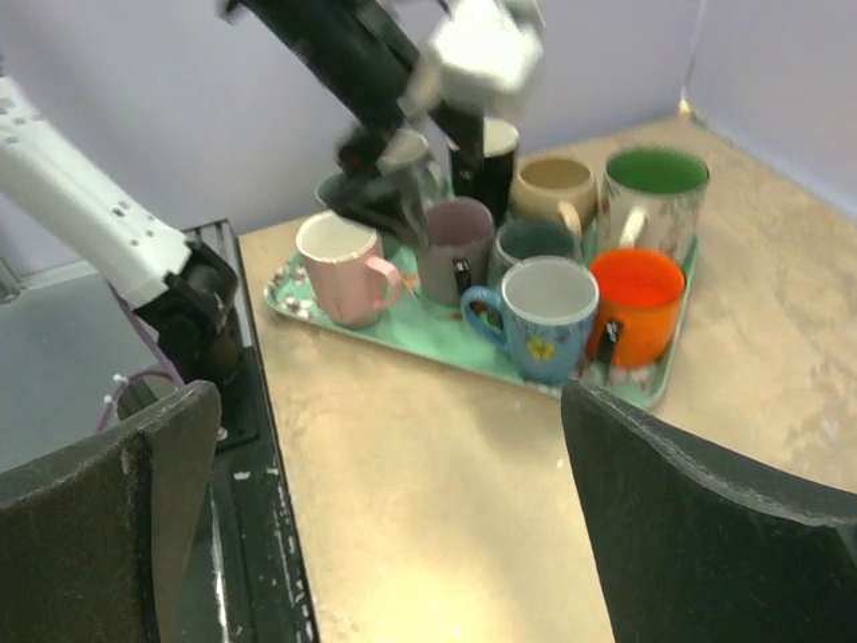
Determine whether the yellow flower is within 30 centimeters of the end-effector fingertips. Return a boolean. Answer: False
Checking alignment with the pink mug at 355,280: does the arm go left or right? Answer: Left
How far forward is the pink mug at 355,280, measured from the fingertips along where the gripper points? Answer: 31 centimeters
